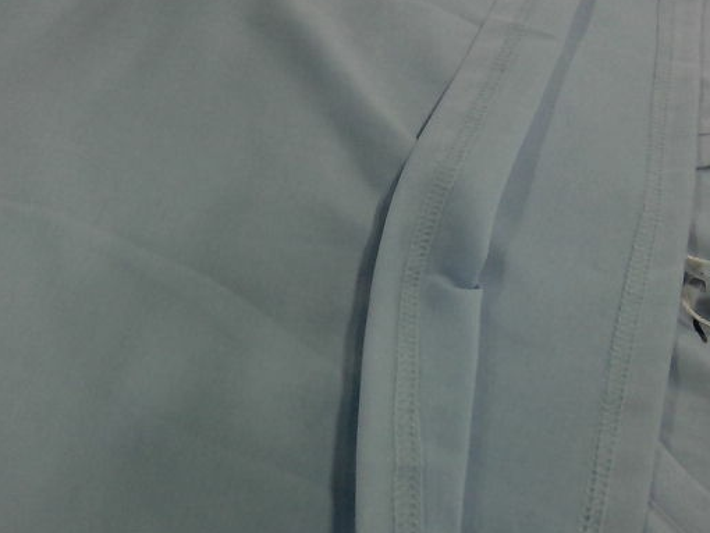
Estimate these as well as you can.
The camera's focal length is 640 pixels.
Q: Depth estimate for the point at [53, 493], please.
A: 7.4 in
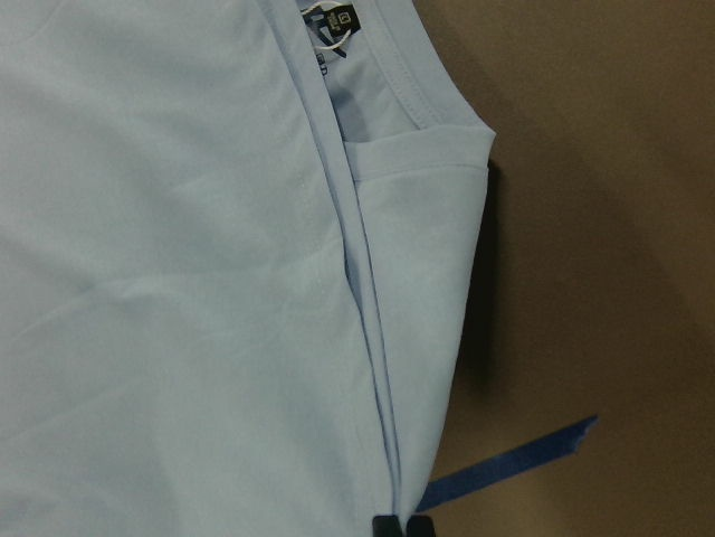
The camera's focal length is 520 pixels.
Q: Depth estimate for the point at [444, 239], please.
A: 8.4 in
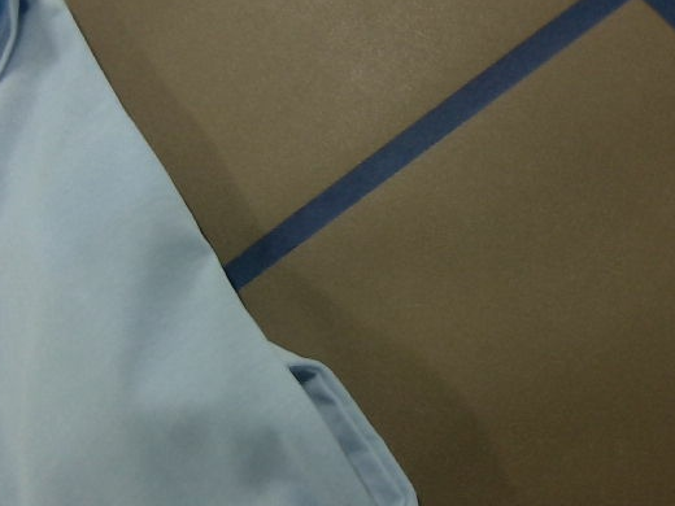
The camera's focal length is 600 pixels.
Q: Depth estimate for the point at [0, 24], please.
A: 9.4 in
